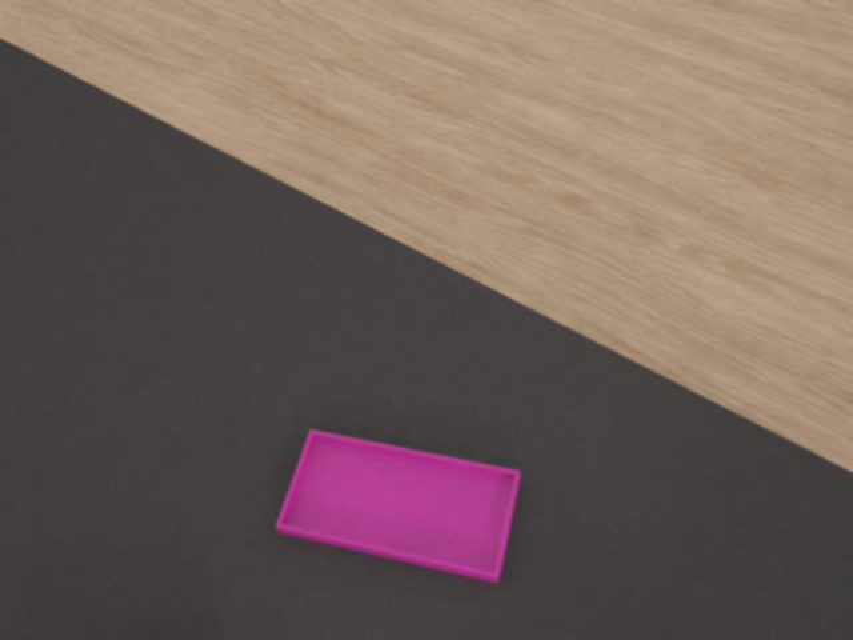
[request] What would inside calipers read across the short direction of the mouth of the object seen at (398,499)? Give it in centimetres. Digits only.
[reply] 7
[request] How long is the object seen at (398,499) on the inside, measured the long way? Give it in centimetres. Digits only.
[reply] 16
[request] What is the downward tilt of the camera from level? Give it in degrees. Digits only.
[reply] 57
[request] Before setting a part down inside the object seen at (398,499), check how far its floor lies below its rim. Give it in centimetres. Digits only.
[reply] 1
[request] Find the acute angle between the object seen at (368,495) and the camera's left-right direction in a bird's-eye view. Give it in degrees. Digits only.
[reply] 15
